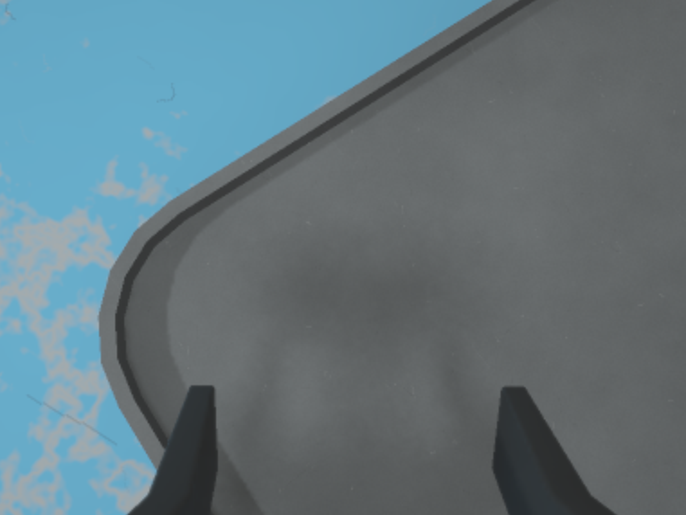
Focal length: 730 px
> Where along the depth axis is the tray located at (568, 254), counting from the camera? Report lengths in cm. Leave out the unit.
26.3
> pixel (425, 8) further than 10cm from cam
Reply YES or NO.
YES
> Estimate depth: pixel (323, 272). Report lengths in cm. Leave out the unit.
25.6
